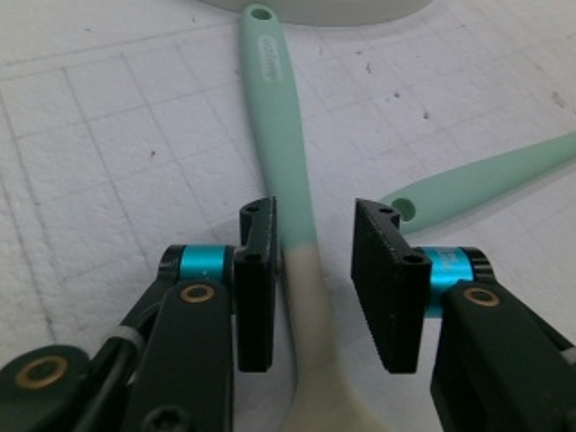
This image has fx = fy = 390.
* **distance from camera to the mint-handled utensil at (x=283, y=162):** 4.5 in
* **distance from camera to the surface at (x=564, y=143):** 6.2 in
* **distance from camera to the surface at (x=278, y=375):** 3.6 in
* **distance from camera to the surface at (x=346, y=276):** 4.0 in
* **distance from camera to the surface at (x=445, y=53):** 7.0 in
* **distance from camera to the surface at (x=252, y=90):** 5.1 in
